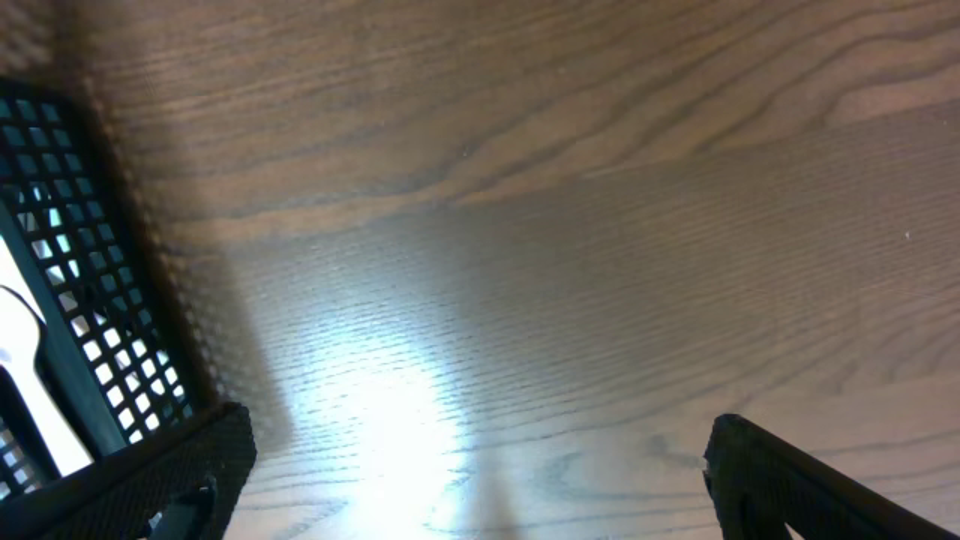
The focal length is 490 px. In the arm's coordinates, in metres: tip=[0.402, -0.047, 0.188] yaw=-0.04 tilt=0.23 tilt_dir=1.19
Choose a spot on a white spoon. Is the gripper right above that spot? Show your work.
White spoon: pixel (24, 336)
Going straight down, the gripper lands at: (451, 254)
Error right in the picture ≈ -0.247 m
Error up in the picture ≈ -0.046 m
Picture right, in the arm's axes = (cos(yaw), sin(yaw)) = (cos(-0.04), sin(-0.04)) = (0.999, -0.040)
Picture up, in the arm's axes = (-sin(yaw), cos(yaw)) = (0.040, 0.999)
Move = error right × picture right + error up × picture up = -0.247 × (0.999, -0.040) + (-0.046) × (0.040, 0.999) = (-0.249, -0.036) m
Goal = tip + move = (0.402, -0.047) + (-0.249, -0.036) = (0.153, -0.083) m
Distance to move = √((-0.249)² + (-0.036)²) = 0.252 m
Lined up (within 0.02 m)? 0.252 ≥ 0.02, so no
